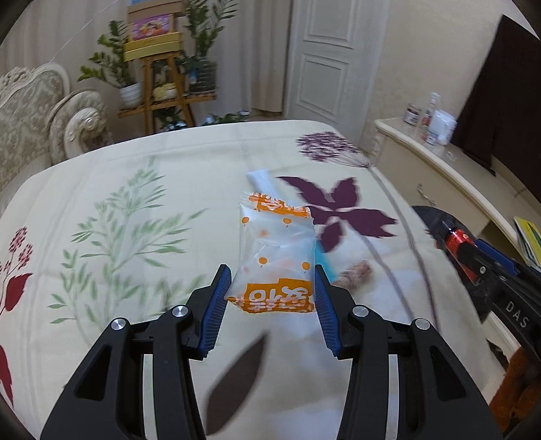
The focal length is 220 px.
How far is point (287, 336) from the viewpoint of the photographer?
0.139 meters

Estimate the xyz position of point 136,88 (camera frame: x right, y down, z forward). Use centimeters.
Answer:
(-69.6, -67.9, 79.9)

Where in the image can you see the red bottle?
(458,242)

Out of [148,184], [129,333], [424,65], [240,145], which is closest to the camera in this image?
[129,333]

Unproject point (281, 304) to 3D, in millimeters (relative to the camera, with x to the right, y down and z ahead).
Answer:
(6, 43, 104)

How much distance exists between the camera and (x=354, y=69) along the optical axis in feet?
3.930

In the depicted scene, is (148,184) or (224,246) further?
(148,184)

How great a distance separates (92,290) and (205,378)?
12.9cm

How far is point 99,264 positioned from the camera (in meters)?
0.159

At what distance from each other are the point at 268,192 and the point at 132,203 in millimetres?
164

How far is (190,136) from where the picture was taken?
0.334 m

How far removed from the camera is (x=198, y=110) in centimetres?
140.6

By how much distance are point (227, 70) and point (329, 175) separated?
1.765 metres

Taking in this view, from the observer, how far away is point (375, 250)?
0.629 ft

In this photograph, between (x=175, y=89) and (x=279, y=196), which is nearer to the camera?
(x=279, y=196)

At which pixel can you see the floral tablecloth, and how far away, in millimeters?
[132,202], 221 millimeters

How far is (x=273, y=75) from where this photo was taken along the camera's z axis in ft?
5.548

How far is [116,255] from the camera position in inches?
6.68

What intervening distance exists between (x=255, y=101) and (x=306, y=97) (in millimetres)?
491
